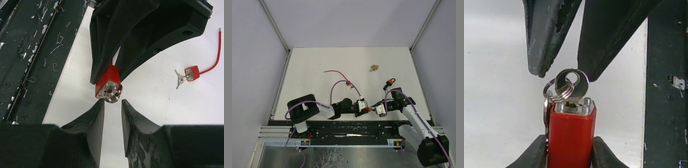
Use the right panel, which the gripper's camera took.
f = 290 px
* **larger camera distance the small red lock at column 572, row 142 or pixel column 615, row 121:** pixel column 615, row 121
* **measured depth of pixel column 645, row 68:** 23.0 cm
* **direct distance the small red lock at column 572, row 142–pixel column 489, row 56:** 14.9 cm
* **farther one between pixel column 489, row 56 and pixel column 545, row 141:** pixel column 489, row 56
